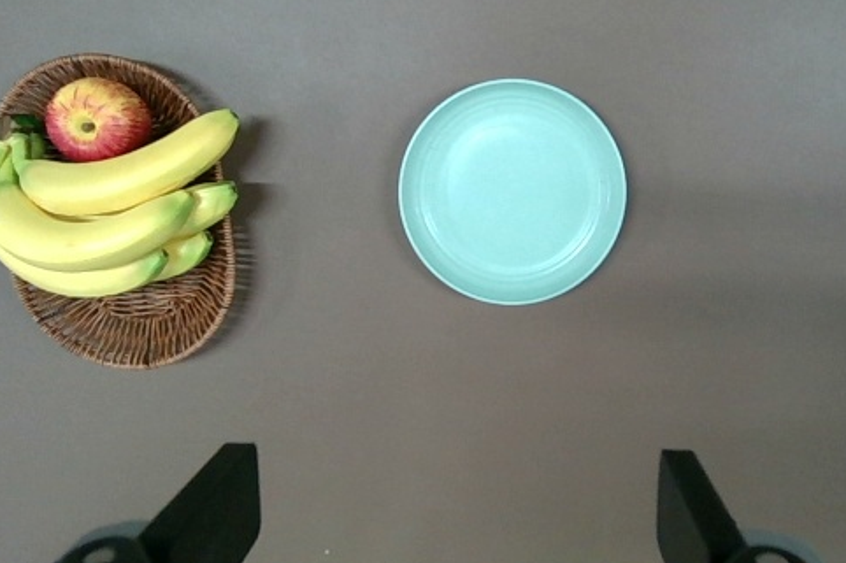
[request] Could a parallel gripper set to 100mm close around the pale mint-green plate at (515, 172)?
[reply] no
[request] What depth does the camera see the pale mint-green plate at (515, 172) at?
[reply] 606mm
